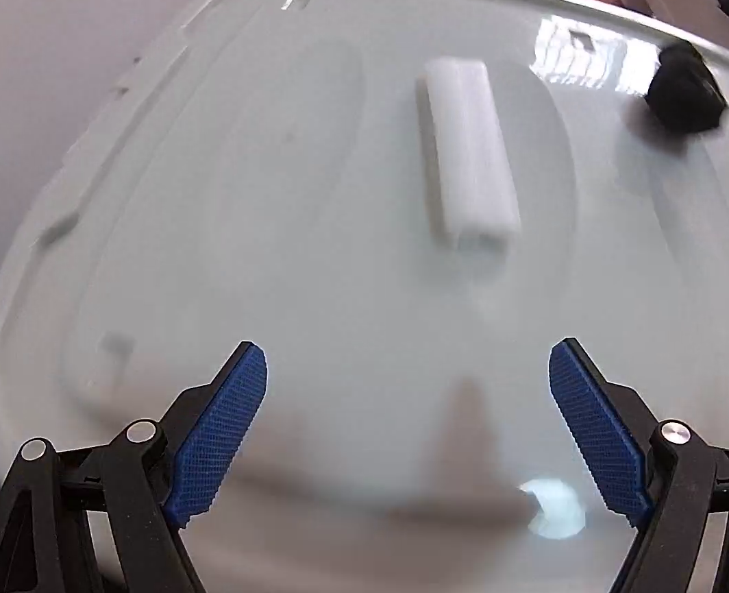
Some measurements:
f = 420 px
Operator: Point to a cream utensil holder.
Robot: I can't find the cream utensil holder in this picture.
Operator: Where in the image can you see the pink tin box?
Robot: I don't see any pink tin box in this image.
